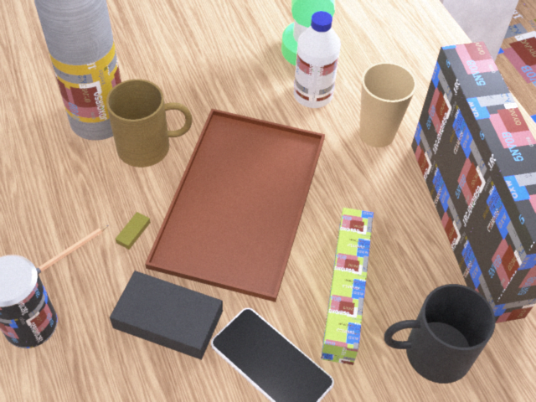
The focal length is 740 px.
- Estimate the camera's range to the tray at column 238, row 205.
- Looks like 1037 millimetres.
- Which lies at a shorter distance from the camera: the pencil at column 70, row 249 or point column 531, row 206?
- Should be point column 531, row 206.
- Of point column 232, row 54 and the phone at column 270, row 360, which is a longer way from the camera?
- Looks like point column 232, row 54.
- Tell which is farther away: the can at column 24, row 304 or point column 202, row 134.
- point column 202, row 134
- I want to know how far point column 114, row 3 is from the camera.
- Somewhere near 1274 millimetres.
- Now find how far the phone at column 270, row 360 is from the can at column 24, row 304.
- Close to 297 millimetres.
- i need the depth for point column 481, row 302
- 860 millimetres from the camera.
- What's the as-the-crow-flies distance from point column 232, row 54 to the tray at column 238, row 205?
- The distance is about 303 millimetres.
